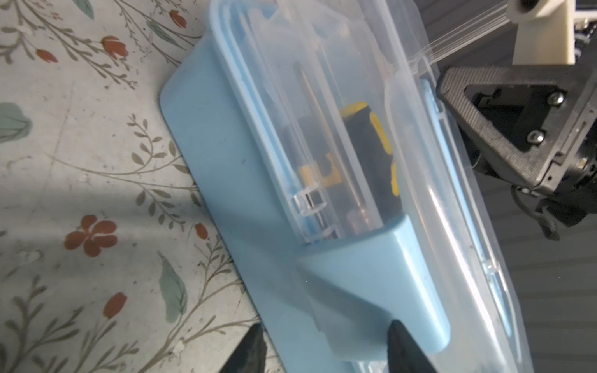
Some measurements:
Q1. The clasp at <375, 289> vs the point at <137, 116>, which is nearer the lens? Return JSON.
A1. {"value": "clasp at <375, 289>"}

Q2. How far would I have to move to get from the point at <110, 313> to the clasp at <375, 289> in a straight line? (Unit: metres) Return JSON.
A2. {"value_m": 0.111}

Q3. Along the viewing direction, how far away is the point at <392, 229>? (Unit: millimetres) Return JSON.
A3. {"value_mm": 87}

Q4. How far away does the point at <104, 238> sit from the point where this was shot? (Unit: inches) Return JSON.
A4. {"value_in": 4.9}

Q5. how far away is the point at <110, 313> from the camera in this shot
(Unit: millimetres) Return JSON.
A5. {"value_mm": 119}

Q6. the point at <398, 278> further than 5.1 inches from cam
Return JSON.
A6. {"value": false}

